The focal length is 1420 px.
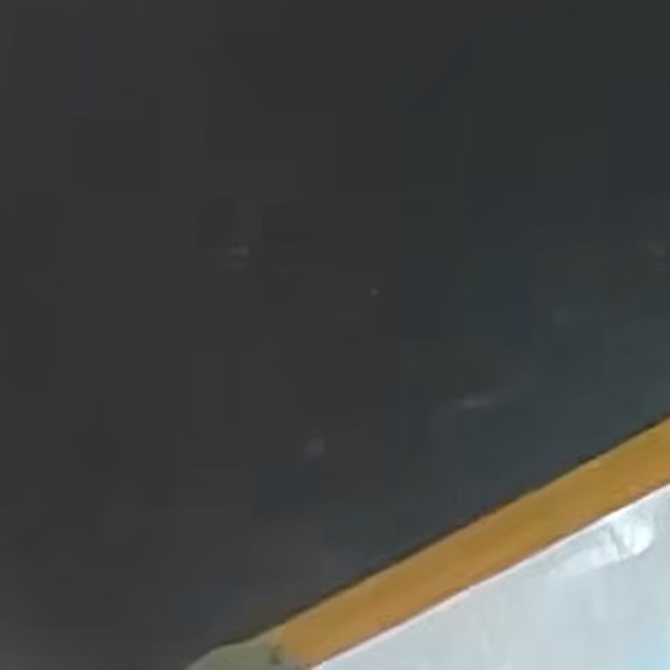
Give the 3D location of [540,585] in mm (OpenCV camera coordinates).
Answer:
(49, 59, 346)

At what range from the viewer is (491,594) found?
346 millimetres

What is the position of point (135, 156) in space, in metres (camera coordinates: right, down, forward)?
(-0.149, -0.133, 1.050)

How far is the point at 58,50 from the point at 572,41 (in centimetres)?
44.5

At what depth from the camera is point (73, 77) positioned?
3.152 ft

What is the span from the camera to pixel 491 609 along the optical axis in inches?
13.55

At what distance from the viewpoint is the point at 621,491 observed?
0.36 metres

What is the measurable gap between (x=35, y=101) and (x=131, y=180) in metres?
0.09

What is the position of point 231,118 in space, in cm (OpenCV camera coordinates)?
(-6.8, -14.1, 91.6)

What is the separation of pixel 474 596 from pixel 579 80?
33.7 cm

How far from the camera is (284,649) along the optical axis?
33.4 centimetres

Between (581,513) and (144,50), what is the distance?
62.1 cm

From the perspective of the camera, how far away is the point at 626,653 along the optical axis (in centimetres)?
33.7

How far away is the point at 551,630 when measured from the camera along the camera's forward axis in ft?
1.12

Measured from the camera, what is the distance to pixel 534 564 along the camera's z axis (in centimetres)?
35.0

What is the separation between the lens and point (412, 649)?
338 mm
